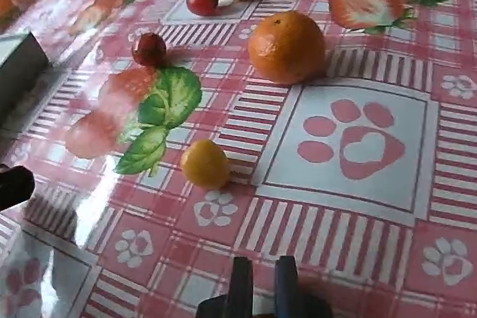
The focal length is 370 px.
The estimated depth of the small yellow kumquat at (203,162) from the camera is 15.6 cm.
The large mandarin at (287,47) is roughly 3.9 cm across.
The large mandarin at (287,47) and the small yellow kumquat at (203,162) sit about 6.8 cm from each other.
